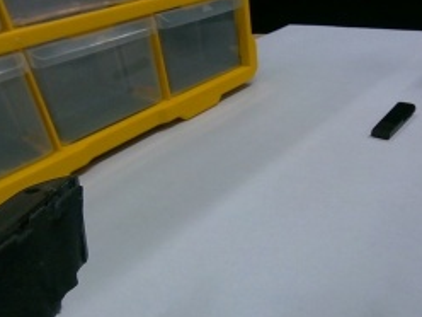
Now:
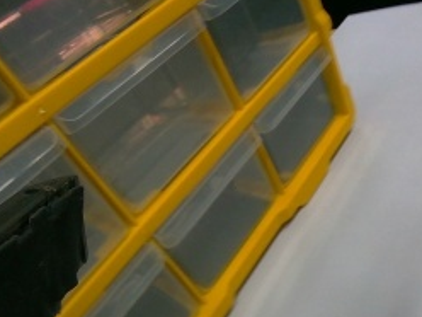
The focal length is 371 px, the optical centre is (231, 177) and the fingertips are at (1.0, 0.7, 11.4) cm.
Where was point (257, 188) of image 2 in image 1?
[149, 93]
